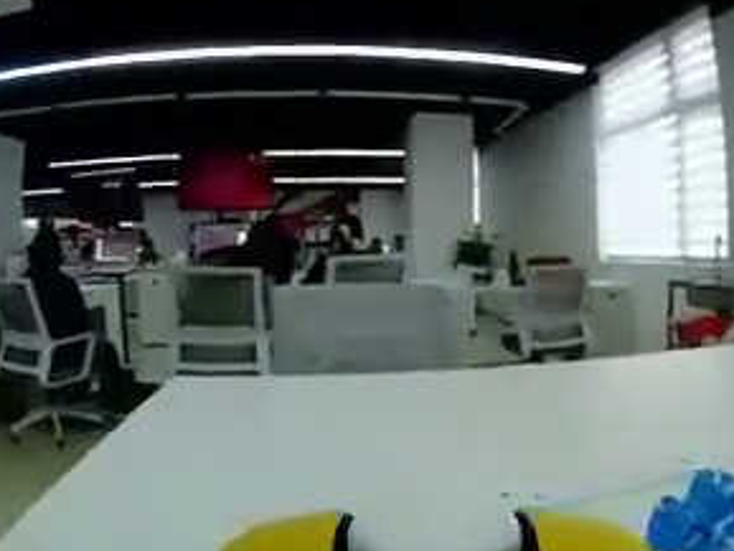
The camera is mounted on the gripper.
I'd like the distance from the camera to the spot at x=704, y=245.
Looks like 115.6 in.
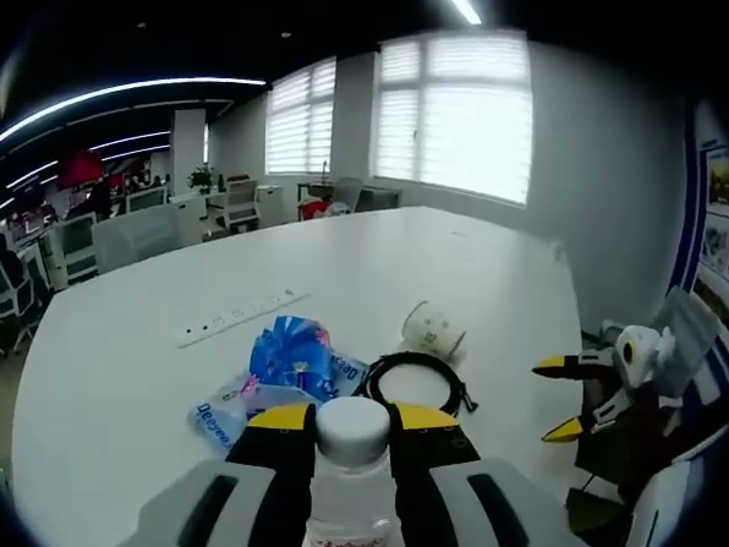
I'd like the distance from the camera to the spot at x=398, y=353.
Looks like 16.3 in.
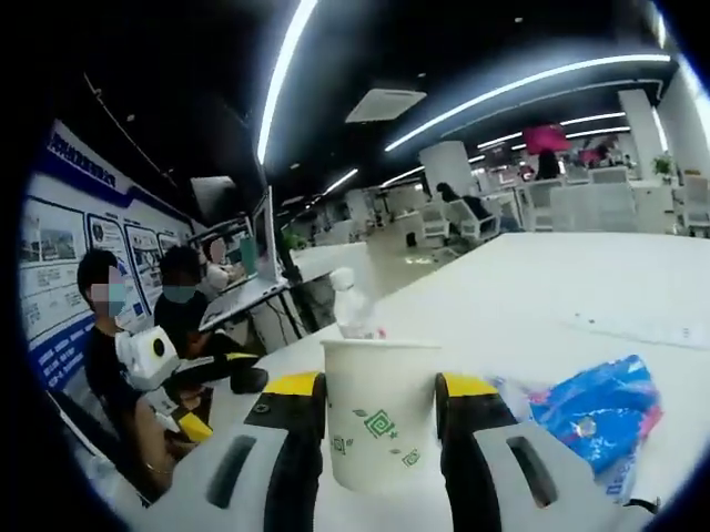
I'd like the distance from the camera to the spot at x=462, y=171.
Looks like 158.5 in.
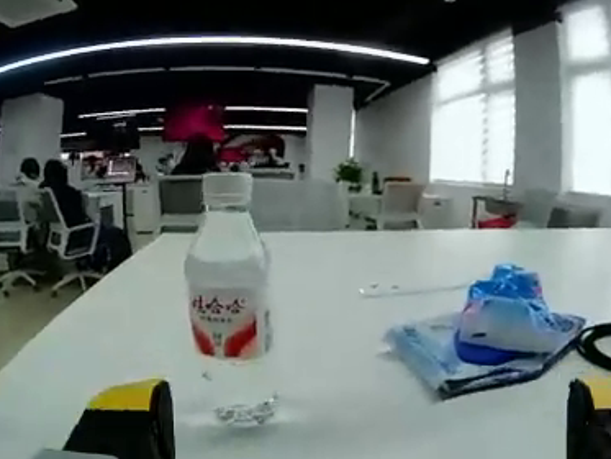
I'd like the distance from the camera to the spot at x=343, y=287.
Looks like 21.8 in.
